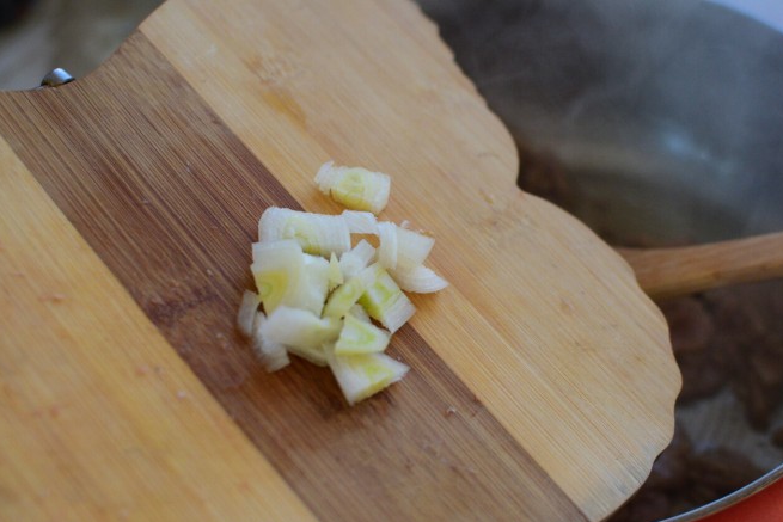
Is the pile of chopped garlic less than 50 centimetres from the camera?
Yes
Distance of the chopped garlic piece near (x=306, y=229) from the lens? In cm, please.
33.3
Distance from the chopped garlic piece near (x=306, y=229) to the pile of chopped garlic near (x=336, y=284)? In cm, please.
1.7
